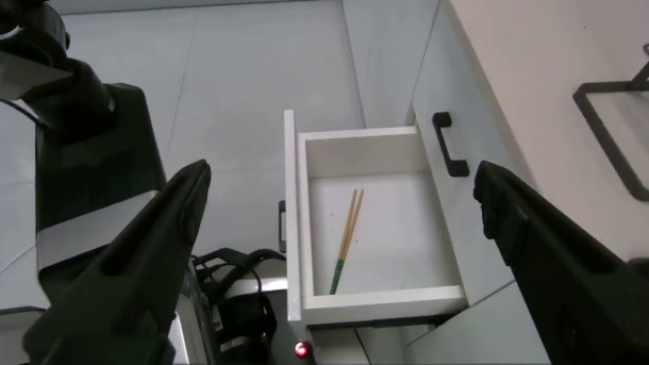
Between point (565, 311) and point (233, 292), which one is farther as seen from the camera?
point (233, 292)

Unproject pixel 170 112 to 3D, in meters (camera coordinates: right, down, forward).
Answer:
(-0.602, -0.273, 1.331)

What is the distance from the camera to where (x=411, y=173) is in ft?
2.415

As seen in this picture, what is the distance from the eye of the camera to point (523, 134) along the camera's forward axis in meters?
0.293

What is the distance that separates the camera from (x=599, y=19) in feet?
1.232

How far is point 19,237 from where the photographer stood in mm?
1091

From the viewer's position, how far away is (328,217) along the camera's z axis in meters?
0.703

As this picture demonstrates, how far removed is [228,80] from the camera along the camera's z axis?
1.383 m

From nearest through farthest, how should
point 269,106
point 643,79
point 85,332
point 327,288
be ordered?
point 85,332, point 643,79, point 327,288, point 269,106

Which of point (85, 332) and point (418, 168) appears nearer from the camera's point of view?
point (85, 332)

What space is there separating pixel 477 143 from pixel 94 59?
1.768m

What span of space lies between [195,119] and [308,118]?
434 mm

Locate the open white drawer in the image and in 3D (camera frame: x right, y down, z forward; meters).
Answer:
[386,211], at (0.124, 0.059, 0.700)

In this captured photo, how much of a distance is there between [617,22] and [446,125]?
0.669 ft

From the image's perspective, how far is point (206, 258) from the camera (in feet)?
2.689

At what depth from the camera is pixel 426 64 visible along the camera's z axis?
537 mm

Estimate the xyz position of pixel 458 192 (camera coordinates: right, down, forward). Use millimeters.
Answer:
(173, 13, 451)

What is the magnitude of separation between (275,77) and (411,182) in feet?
2.779
